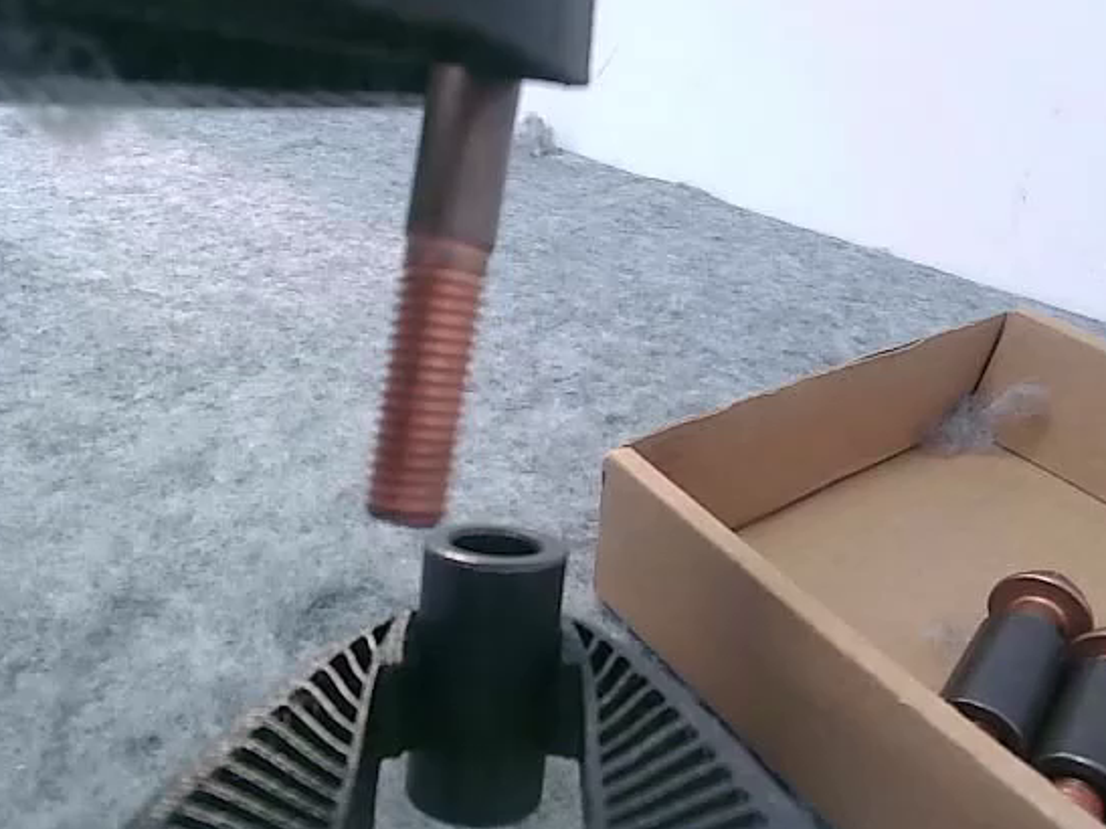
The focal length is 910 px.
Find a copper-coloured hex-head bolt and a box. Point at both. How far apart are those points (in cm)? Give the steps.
Copper-coloured hex-head bolt: at (455, 199), depth ~ 9.7 cm
Box: at (801, 559), depth ~ 23.2 cm
Gap in the image plane ~ 9.3 cm
Depth gap = 23.2 - 9.7 = 13.5 cm
Distance = sqrt(gap in the image plane**2 + depth gap**2) = sqrt(9.3**2 + 13.5**2) = 16.4 cm
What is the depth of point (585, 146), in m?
0.510
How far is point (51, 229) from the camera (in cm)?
36.5
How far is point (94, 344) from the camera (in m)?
0.293
